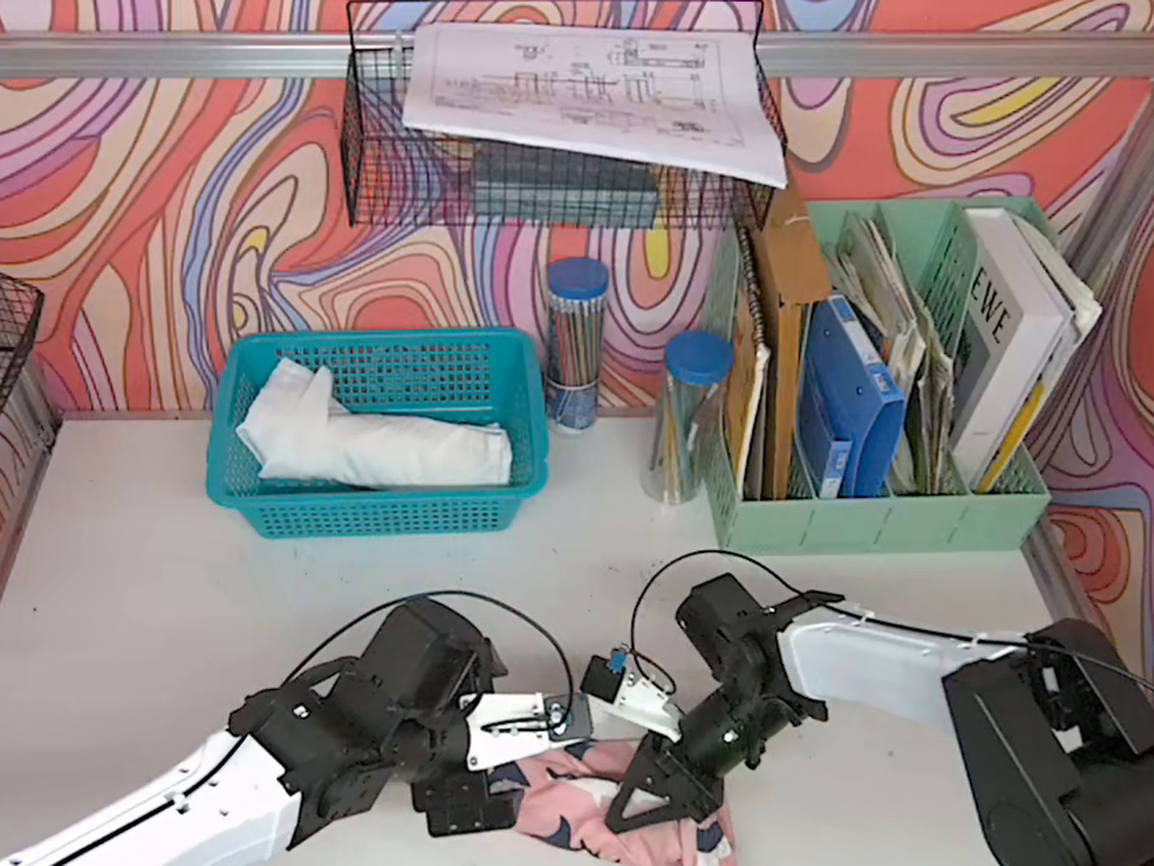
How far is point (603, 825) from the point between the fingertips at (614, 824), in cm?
1.5
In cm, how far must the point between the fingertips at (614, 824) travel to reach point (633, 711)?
11.1
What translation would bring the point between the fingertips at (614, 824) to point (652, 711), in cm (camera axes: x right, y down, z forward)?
2.8, -10.3, -3.1
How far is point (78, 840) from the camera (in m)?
0.480
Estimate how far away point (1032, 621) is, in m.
1.051
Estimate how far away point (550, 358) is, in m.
1.166
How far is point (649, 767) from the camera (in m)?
0.826
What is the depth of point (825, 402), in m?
1.013
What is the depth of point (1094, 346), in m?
1.093
